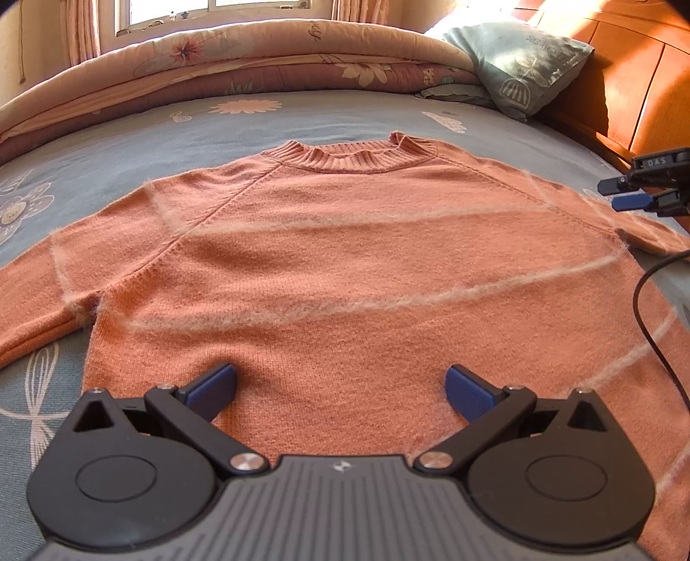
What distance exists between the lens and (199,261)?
8.03 inches

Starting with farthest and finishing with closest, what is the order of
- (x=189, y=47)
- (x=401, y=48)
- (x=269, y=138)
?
(x=401, y=48)
(x=189, y=47)
(x=269, y=138)

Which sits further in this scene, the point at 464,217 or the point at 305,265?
the point at 464,217

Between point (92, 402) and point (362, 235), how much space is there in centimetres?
20.2

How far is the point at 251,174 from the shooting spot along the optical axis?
29.6 centimetres

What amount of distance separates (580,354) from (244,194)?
28.7 centimetres

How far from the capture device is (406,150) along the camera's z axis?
0.354 m

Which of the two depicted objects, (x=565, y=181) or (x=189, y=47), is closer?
(x=565, y=181)

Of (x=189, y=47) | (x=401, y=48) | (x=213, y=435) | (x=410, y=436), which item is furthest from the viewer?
(x=401, y=48)

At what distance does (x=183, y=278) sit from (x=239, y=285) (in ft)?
0.128

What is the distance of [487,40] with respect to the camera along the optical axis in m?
0.715

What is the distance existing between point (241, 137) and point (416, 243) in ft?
1.033

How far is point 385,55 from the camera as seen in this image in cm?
71.7

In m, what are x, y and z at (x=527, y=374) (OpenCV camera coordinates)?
(0.101, 0.045, 0.150)

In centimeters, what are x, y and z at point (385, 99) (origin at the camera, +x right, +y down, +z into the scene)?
(10.3, -45.3, 66.3)

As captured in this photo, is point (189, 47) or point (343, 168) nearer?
point (343, 168)

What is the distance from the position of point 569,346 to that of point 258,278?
7.98 inches

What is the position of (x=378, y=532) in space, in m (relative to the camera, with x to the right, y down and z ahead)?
(0.006, 0.038, 0.041)

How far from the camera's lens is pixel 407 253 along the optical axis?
222 mm

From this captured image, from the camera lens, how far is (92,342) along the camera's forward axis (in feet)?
0.440

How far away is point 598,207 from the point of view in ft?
1.092

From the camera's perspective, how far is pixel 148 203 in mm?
249

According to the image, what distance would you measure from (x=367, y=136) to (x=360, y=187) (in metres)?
0.174
